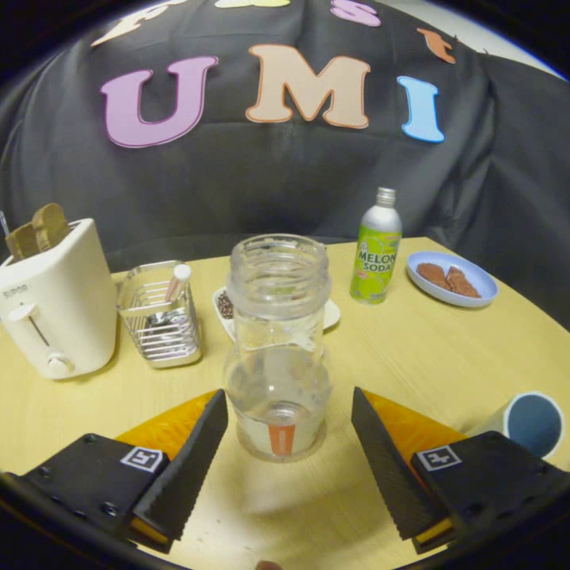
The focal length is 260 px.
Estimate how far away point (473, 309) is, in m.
0.371
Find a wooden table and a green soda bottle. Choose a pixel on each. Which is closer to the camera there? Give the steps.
Wooden table: at (442, 356), depth ≈ 27.8 cm
Green soda bottle: at (377, 249), depth ≈ 33.8 cm
Depths: 27.8 < 33.8
Answer: wooden table
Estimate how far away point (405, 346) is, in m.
0.303
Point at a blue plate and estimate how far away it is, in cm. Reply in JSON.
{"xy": [452, 279], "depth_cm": 42.8}
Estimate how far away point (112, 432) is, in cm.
17.3
